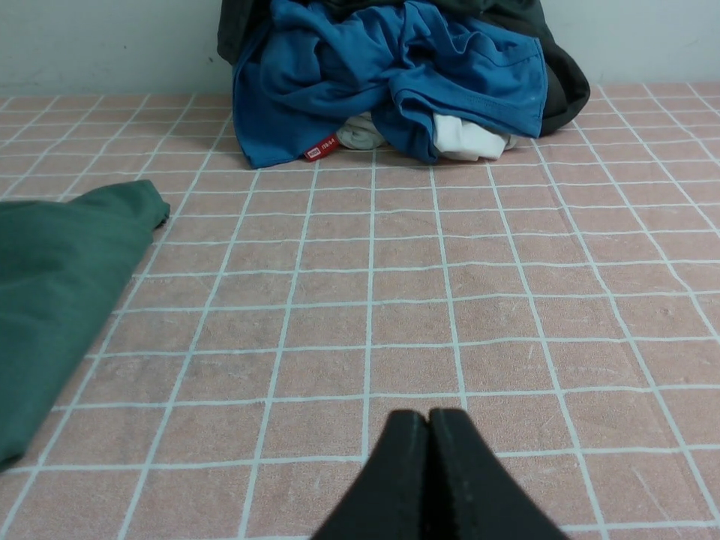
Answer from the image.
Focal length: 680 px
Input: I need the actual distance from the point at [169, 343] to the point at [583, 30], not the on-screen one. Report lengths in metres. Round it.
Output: 0.55 m
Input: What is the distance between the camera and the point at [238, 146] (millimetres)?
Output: 627 mm
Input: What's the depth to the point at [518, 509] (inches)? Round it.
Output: 3 in
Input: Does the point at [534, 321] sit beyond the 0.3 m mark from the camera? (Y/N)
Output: Y
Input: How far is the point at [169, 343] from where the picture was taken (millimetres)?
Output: 391 mm
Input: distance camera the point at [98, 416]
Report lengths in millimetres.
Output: 346 mm
